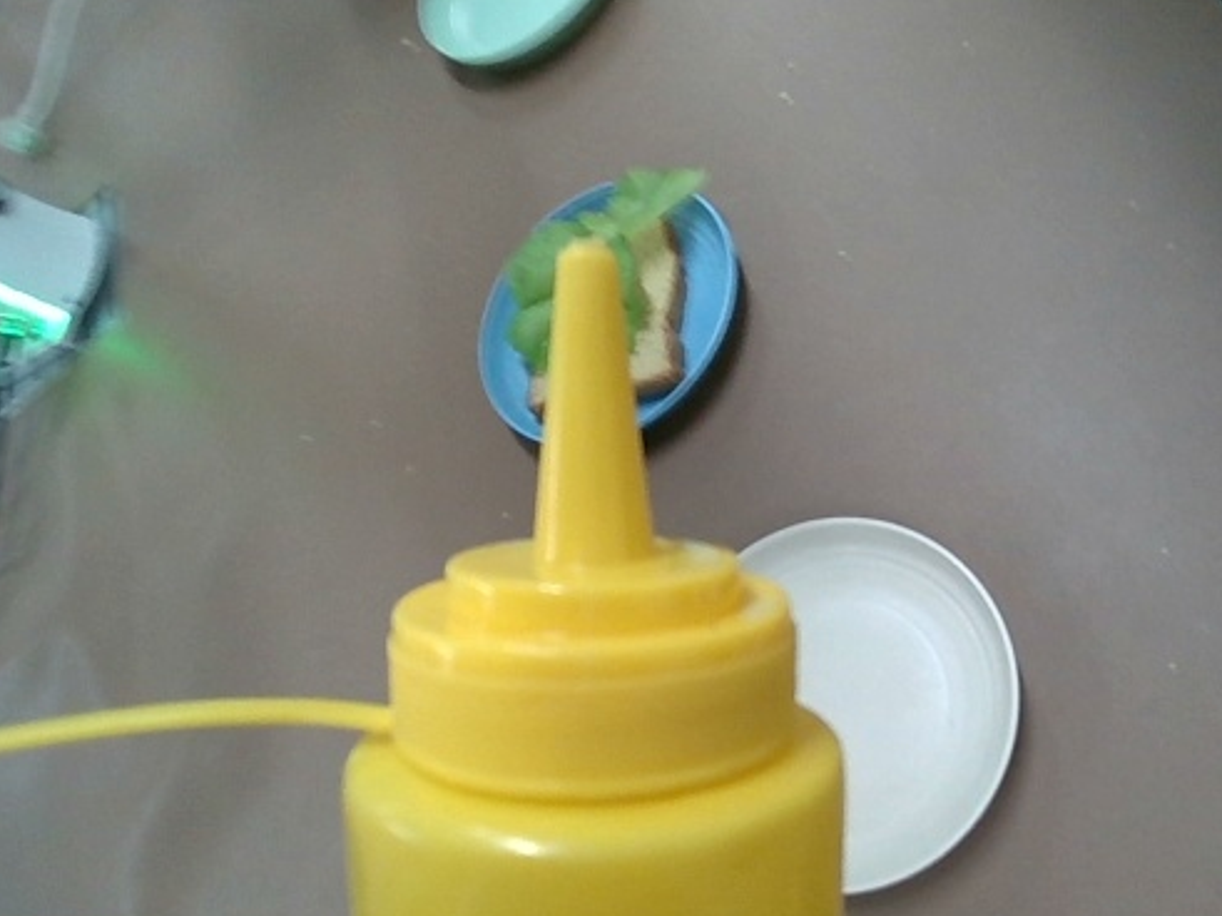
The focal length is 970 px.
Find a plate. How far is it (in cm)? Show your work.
Position in the image: (904, 650)
Endpoints: (851, 518), (952, 844)
Size in the image = sqrt((952 - 851)^2 + (844 - 518)^2) = 341 px
True size ≈ 17.8 cm
Depth = focal length * true size / size in the image = 970 * 17.8 / 341 = 50.6 cm
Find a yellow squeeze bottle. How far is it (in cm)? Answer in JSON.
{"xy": [596, 812], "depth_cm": 7.8}
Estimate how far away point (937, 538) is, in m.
0.529
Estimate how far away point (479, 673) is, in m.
0.078
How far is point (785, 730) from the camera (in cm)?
8.9
